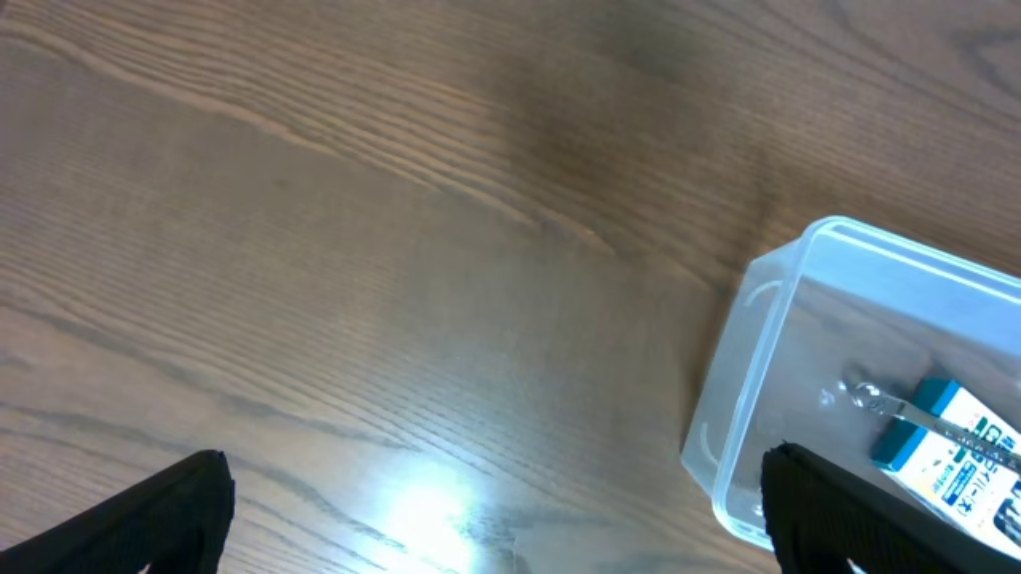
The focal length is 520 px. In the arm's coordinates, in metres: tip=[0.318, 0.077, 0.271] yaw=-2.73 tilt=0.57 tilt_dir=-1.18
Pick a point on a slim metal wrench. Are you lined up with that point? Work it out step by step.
Slim metal wrench: pixel (870, 397)
Where the gripper would land: (506, 376)
Error right in the picture ≈ 0.264 m
Error up in the picture ≈ -0.013 m
Picture right, in the arm's axes = (cos(yaw), sin(yaw)) = (cos(-2.73), sin(-2.73)) = (-0.916, -0.400)
Picture up, in the arm's axes = (-sin(yaw), cos(yaw)) = (0.400, -0.916)
Move = error right × picture right + error up × picture up = 0.264 × (-0.916, -0.400) + (-0.013) × (0.400, -0.916) = (-0.247, -0.094) m
Goal = tip + move = (0.318, 0.077) + (-0.247, -0.094) = (0.071, -0.017) m
Length of the move = √((-0.247)² + (-0.094)²) = 0.264 m
Lined up (within 0.02 m)? 0.264 ≥ 0.02, so no
